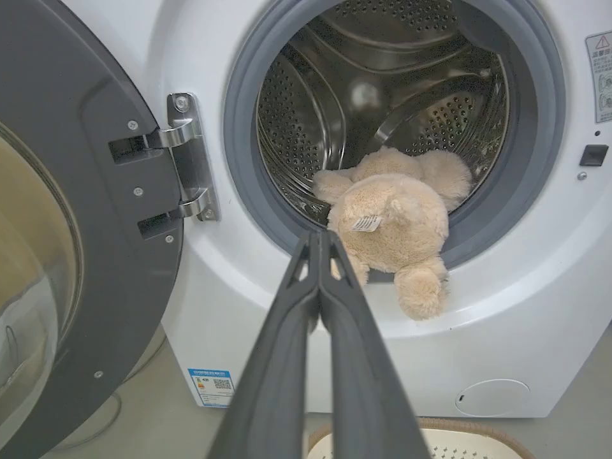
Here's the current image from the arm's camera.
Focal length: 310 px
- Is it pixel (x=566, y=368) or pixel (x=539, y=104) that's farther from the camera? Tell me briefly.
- Farther: pixel (x=566, y=368)
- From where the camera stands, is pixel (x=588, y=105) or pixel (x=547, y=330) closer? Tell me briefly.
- Pixel (x=588, y=105) is nearer.
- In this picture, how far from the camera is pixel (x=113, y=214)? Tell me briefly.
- It's about 0.275m away.
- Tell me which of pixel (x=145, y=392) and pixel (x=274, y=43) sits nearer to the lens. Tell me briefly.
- It looks like pixel (x=274, y=43) is nearer.
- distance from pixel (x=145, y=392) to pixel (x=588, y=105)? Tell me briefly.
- Straight line: 0.814m.
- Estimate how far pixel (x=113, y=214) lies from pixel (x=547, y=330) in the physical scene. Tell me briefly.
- Close to 0.515m.
